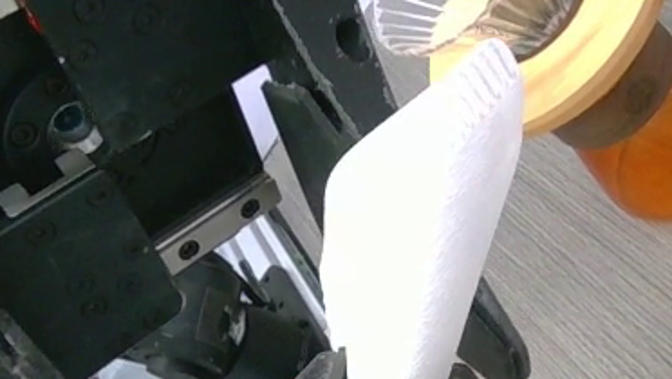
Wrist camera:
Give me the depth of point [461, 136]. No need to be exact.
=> It's 10 cm away.
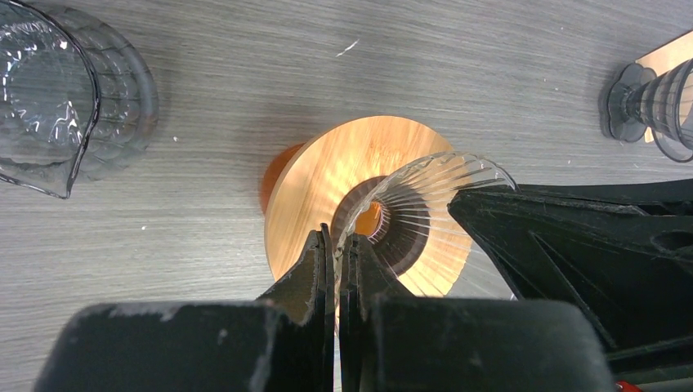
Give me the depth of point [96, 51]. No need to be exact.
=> It's 19 cm away.
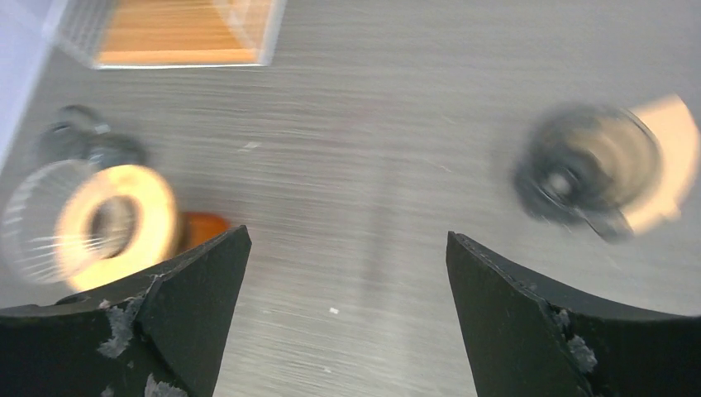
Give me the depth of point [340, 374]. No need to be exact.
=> It's 39 cm away.
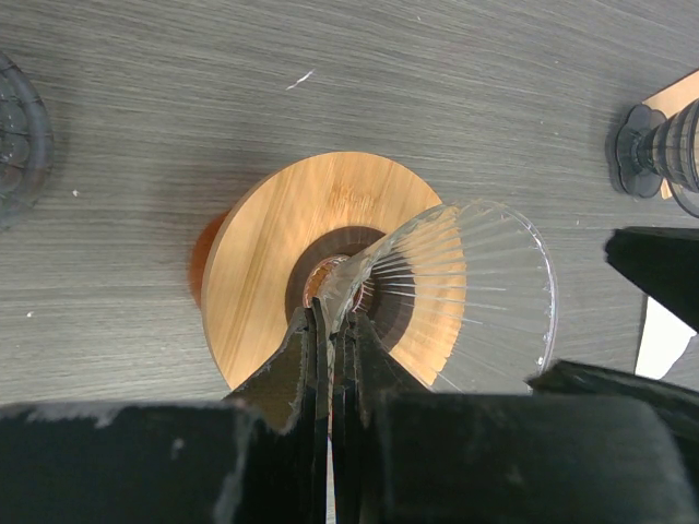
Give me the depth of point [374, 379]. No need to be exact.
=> It's 9 cm away.
